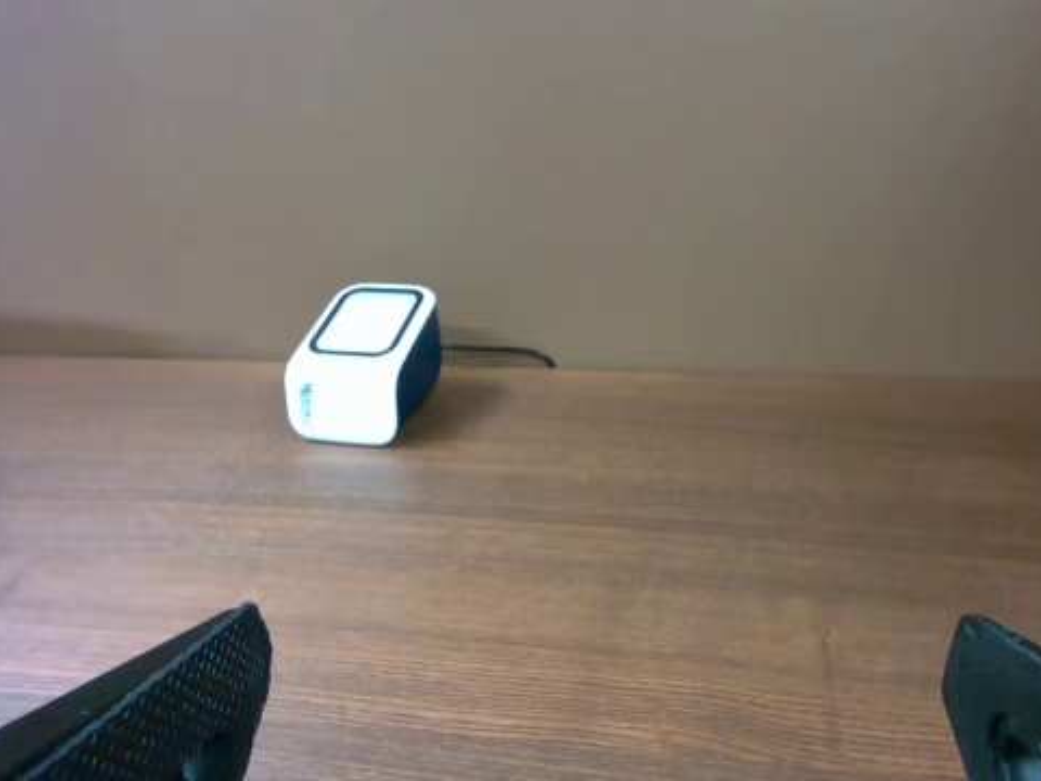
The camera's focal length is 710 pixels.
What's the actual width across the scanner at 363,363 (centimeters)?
10.8 centimeters.
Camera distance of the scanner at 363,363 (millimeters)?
505 millimeters.
